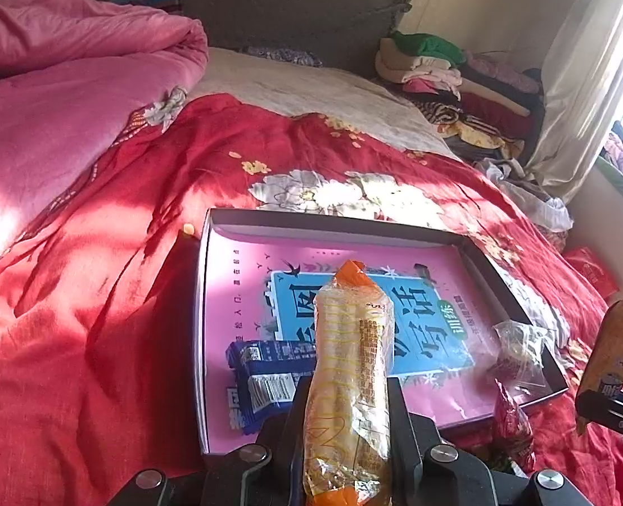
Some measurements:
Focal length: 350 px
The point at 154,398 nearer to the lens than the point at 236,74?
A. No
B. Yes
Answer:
B. Yes
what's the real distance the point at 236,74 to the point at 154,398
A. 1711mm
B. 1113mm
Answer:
B. 1113mm
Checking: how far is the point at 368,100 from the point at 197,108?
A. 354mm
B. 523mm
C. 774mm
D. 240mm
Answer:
C. 774mm
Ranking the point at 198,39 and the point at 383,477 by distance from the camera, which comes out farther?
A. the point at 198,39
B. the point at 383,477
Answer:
A. the point at 198,39
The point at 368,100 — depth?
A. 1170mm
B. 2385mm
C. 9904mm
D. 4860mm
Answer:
A. 1170mm
